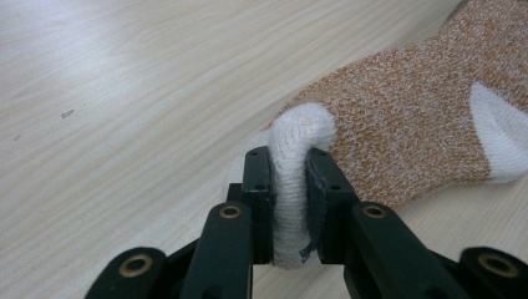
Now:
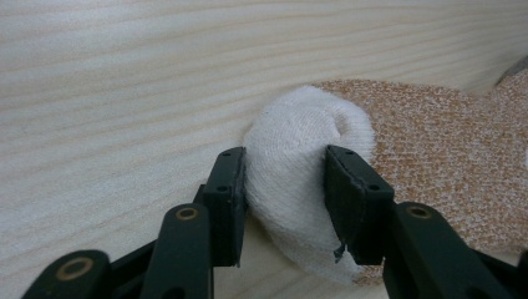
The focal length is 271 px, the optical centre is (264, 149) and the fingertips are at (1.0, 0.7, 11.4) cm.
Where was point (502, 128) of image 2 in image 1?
[448, 70]
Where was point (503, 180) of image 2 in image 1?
[445, 124]
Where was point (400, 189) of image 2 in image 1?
[354, 166]
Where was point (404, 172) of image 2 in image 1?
[360, 148]
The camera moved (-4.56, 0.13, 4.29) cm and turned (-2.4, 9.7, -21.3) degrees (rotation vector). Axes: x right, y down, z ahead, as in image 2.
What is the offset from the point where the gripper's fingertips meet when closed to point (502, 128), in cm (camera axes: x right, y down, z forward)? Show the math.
In image 1: (448, 70)
Lens distortion: small
Corrected for the turn = (448, 70) rotated by (2.4, -9.7, 21.3) degrees = (405, 124)
Parallax in x = 405 - 502 = -97 px
Pixels from centre = 405 - 264 = 141 px
Depth = (focal length * move right - pixels from centre * move ahead) / parallax = (271 * (-4.56) - 141 * 4.29) / (-97) = (-1235.76 - 604.89) / (-97) = -1840.65 / (-97) = 19.0 cm
Right of the camera ≈ 16.9 cm
Down from the camera ≈ -1.5 cm
Offset = (right, down, depth) - fingertips = (16.9, -1.5, 19.0) - (1.0, 0.7, 11.4) = (15.9, -2.2, 7.6) cm
Between the fingers? no
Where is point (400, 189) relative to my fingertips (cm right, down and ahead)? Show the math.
In image 1: (354, 166)
Lens distortion: small
Corrected for the turn = (354, 166) rotated by (2.4, -9.7, 21.3) degrees = (296, 176)
Parallax in x = 296 - 400 = -104 px
Pixels from centre = 296 - 264 = 32 px
Depth = (focal length * move right - pixels from centre * move ahead) / parallax = (271 * (-4.56) - 32 * 4.29) / (-104) = (-1235.76 - 137.28) / (-104) = -1373.04 / (-104) = 13.2 cm
Right of the camera = (x - centre x) * depth / focal length = (400 - 264) * 13.2 / 271 = 6.6 cm
Down from the camera = (y - centre y) * depth / focal length = (189 - 149) * 13.2 / 271 = 1.9 cm
Offset = (right, down, depth) - fingertips = (6.6, 1.9, 13.2) - (1.0, 0.7, 11.4) = (5.6, 1.2, 1.8) cm
Between the fingers? no
